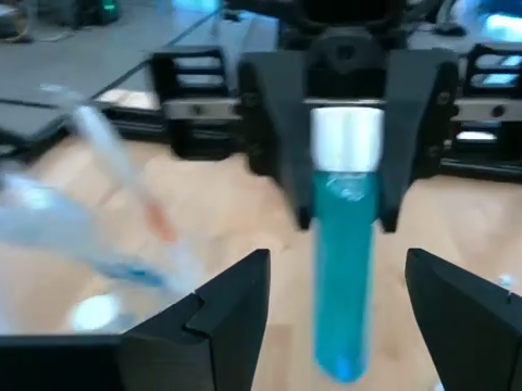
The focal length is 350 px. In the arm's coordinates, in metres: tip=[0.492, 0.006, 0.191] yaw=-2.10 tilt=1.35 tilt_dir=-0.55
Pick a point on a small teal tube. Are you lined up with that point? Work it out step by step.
Small teal tube: at (342, 270)
Spot straight below the gripper: (336, 260)
Error right in the image: about 0.002 m
Error up in the image: about 0.000 m
Image right, in the arm's axes = (cos(yaw), sin(yaw)) = (cos(-2.10), sin(-2.10)) = (-0.505, -0.863)
Image up, in the arm's axes = (-sin(yaw), cos(yaw)) = (0.863, -0.505)
Move = error right * image right + error up * image up = 0.002 * (-0.505, -0.863) + 0.000 * (0.863, -0.505) = (-0.001, -0.002) m
Goal = tip + move = (0.492, 0.006) + (-0.001, -0.002) = (0.491, 0.004) m
Length of the move = sqrt((-0.001)^2 + (-0.002)^2) = 0.002 m
Lined up (within 0.02 m)? 0.002 < 0.02, so yes
